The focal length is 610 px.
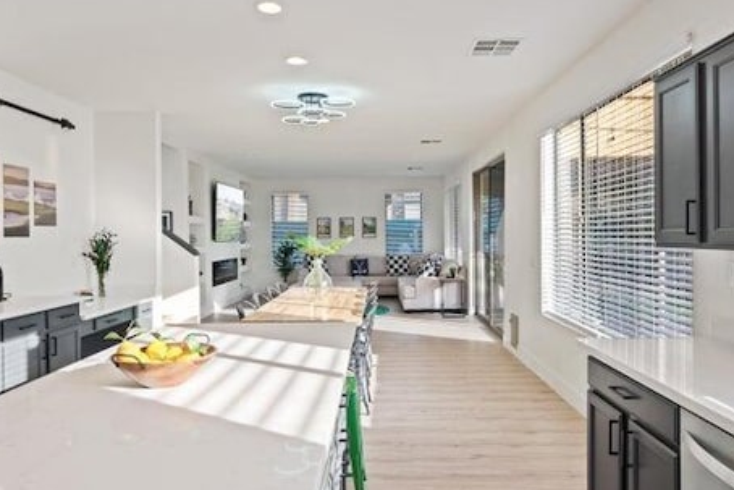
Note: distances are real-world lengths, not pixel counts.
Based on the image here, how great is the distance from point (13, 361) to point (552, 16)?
3940mm

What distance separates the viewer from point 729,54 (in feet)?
6.89

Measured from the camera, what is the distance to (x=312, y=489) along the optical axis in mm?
1107

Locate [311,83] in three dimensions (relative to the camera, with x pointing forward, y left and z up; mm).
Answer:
(5219, 467, 1361)

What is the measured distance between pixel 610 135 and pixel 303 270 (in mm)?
9491

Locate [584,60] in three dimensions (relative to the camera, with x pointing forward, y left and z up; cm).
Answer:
(451, -160, 135)

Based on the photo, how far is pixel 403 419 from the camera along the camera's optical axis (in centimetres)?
443

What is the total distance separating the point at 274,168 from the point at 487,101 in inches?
251

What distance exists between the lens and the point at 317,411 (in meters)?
1.60

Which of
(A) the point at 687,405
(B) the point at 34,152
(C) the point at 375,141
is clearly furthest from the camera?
(C) the point at 375,141

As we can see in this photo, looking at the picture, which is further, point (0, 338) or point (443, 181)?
point (443, 181)

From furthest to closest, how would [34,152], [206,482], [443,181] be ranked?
[443,181], [34,152], [206,482]

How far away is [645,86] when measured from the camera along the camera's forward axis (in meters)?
3.58

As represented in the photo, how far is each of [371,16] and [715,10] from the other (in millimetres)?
1828

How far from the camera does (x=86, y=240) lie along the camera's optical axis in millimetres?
6103

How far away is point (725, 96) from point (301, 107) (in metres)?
3.98

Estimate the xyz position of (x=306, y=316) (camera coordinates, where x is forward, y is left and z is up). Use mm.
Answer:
(4184, 411, -487)

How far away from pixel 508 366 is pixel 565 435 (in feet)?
6.99

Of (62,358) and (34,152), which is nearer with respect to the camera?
(62,358)

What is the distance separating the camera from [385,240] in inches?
529

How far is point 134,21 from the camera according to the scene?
378 centimetres

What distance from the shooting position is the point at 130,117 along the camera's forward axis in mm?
6355

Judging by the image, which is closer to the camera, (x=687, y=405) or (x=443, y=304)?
(x=687, y=405)
